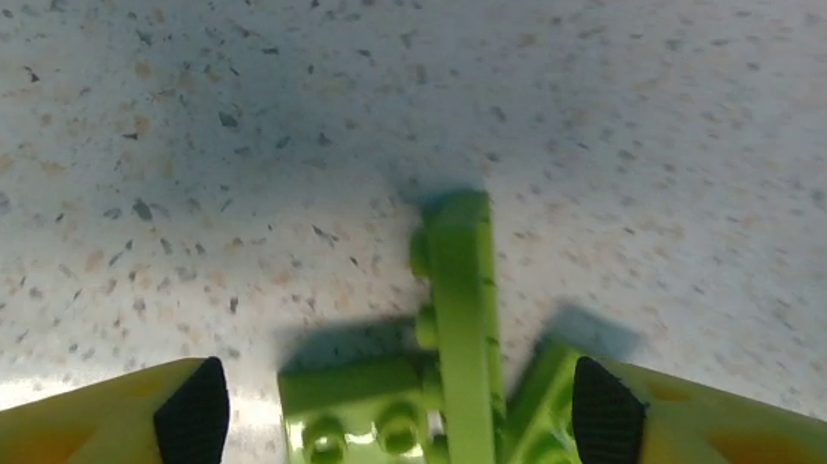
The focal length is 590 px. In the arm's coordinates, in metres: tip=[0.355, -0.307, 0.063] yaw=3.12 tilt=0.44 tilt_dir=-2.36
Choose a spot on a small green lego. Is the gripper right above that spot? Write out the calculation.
Small green lego: pixel (354, 419)
Spot straight below the gripper: (337, 288)
Offset right in the image ≈ 0.000 m
Offset up in the image ≈ -0.024 m
Image right, in the arm's axes = (cos(yaw), sin(yaw)) = (cos(3.12), sin(3.12)) = (-1.000, 0.022)
Image up, in the arm's axes = (-sin(yaw), cos(yaw)) = (-0.022, -1.000)
Move = offset right × image right + offset up × image up = 0.000 × (-1.000, 0.022) + (-0.024) × (-0.022, -1.000) = (0.001, 0.024) m
Target = tip + move = (0.355, -0.307) + (0.001, 0.024) = (0.356, -0.283) m
Distance to move = √(0.001² + 0.024²) = 0.024 m
Lined up (within 0.02 m)? 0.024 ≥ 0.02, so no
